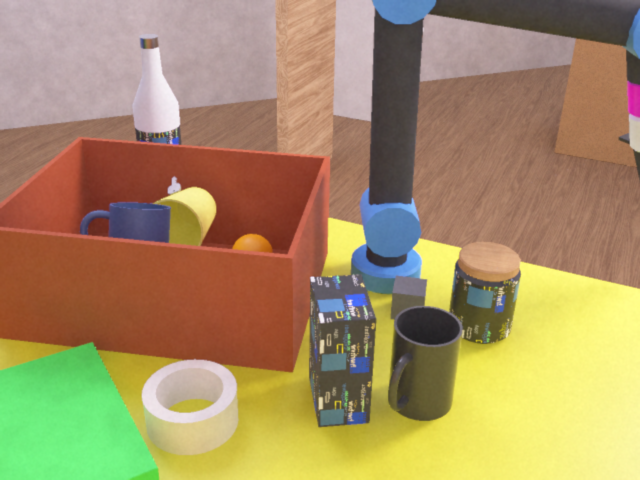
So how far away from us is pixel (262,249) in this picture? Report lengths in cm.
around 109.3 centimeters
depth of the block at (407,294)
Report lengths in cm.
around 101.1 centimeters
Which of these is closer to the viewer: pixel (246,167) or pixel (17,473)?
pixel (17,473)
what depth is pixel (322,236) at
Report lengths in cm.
around 110.3 centimeters
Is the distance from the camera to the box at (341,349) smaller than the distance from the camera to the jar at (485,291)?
yes
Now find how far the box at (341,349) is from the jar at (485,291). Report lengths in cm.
around 24.5 centimeters
